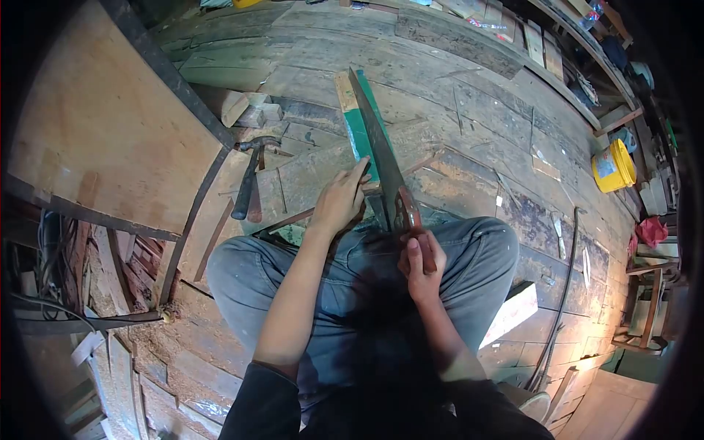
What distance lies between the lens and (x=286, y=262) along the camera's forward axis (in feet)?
1.313

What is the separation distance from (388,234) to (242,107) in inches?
20.35

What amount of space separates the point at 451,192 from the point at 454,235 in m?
0.251

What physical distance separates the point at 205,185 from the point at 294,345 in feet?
1.641

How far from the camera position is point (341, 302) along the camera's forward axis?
0.442 meters

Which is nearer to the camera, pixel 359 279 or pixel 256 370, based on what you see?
pixel 256 370

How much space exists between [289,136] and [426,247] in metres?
0.517

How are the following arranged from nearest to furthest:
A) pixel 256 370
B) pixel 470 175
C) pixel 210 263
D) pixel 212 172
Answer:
pixel 256 370 → pixel 210 263 → pixel 212 172 → pixel 470 175

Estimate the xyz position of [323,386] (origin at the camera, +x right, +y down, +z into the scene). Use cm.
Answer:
(-4.7, 29.5, 33.4)

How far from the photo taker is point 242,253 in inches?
13.94

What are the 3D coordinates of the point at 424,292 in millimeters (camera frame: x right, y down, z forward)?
(115, 104, 323)

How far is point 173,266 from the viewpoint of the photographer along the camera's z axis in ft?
1.653

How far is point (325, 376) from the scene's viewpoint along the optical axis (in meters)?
0.339

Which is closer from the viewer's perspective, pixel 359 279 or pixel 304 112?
pixel 359 279

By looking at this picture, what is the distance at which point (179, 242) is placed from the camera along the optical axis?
501 mm

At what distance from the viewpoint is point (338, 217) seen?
39.6 centimetres

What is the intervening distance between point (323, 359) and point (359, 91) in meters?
0.598

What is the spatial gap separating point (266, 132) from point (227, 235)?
33.7 cm

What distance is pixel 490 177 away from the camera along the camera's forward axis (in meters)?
0.632

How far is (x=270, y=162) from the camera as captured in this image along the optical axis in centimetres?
60.9

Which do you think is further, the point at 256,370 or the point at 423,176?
the point at 423,176

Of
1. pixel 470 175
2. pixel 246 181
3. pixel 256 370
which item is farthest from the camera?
pixel 470 175

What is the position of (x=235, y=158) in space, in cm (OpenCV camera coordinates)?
(-32.6, -19.1, 57.2)
